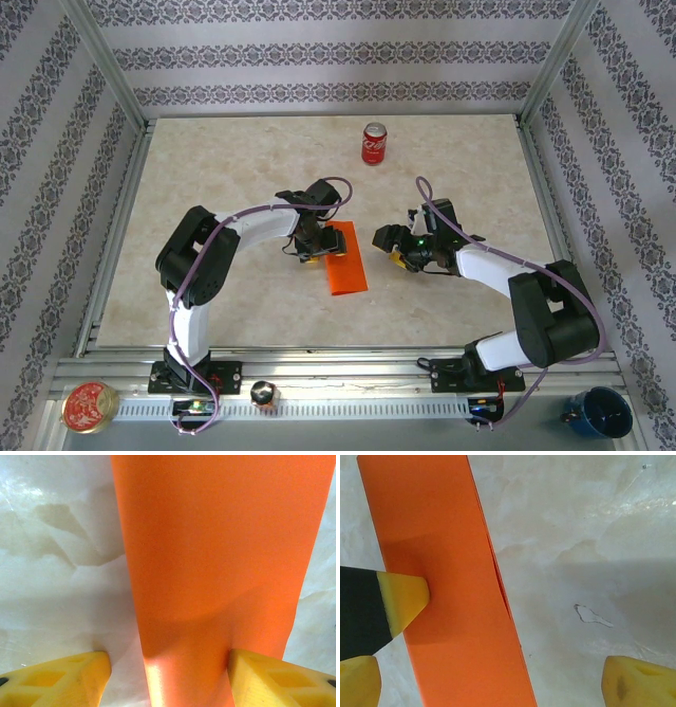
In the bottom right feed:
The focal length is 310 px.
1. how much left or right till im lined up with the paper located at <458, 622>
0.7 inches left.
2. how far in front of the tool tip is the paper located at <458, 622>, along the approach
3.2 inches.
